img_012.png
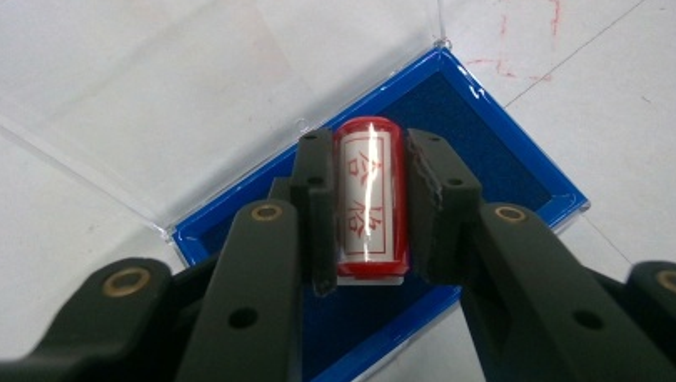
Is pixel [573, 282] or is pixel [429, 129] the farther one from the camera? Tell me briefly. Pixel [429, 129] lies farther out.
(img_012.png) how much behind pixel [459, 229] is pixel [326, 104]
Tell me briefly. Roughly 0.081 metres.
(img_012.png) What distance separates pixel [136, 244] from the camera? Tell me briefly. That's 0.157 metres.
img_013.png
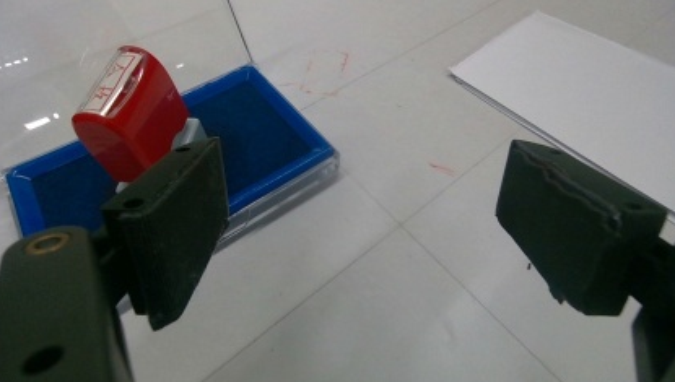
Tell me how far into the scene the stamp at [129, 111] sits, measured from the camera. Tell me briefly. Depth: 0.123 metres.
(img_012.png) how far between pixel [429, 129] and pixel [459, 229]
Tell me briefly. They're about 0.067 metres apart.
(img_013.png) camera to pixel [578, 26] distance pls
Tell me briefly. Somewhere near 0.254 metres.
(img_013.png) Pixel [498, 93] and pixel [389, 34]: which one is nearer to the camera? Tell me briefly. Pixel [498, 93] is nearer the lens.
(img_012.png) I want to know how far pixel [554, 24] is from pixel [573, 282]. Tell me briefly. That's roughly 0.149 metres.
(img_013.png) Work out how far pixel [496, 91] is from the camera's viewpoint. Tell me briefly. Maybe 0.213 metres.
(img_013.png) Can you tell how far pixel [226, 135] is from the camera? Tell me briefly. 0.180 metres, roughly.
